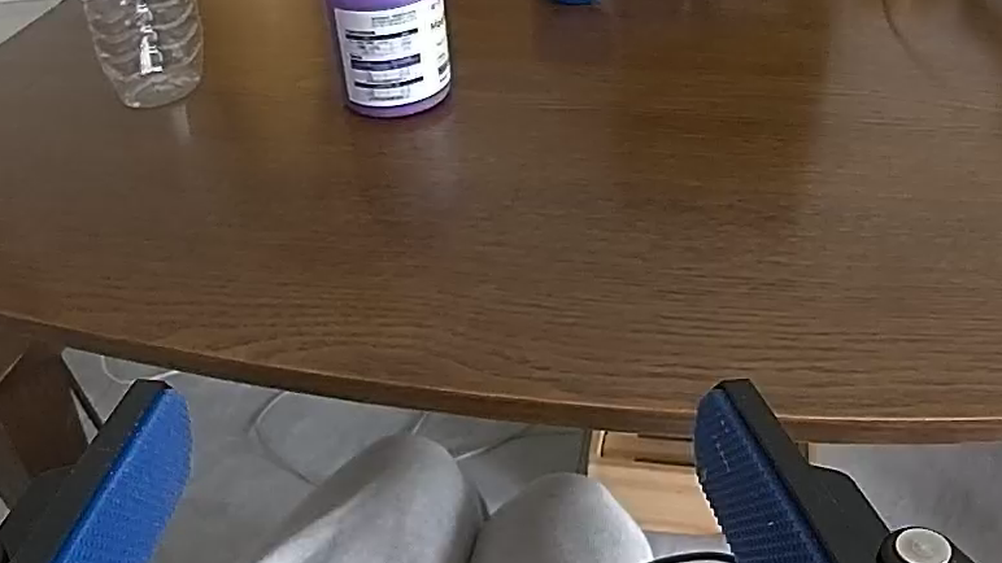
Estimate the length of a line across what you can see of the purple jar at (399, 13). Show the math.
Real size ≈ 5.8 cm
Edges: (332, 26), (444, 5)
Size in pixels = √((444 − 332)² + (26 − 5)²) = 114 px
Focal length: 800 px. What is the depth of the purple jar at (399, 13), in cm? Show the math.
Depth = focal length × real size ÷ size in pixels = 800 × 5.8 ÷ 114 = 40.7 cm
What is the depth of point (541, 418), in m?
0.260
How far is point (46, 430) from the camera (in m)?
0.538
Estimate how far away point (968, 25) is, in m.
0.484
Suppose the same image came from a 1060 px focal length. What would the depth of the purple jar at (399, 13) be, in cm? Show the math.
Depth = focal length × real size ÷ size in pixels = 1060 × 5.8 ÷ 114 = 53.9 cm
